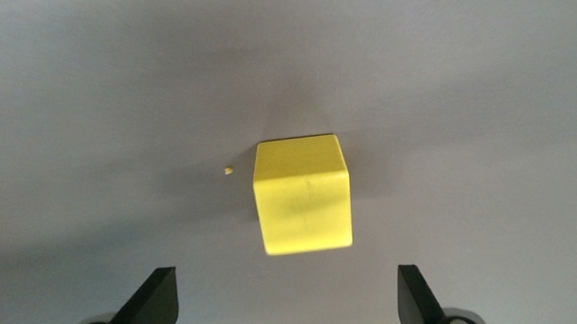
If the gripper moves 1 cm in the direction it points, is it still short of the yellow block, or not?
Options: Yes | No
Yes
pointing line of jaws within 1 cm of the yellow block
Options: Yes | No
No
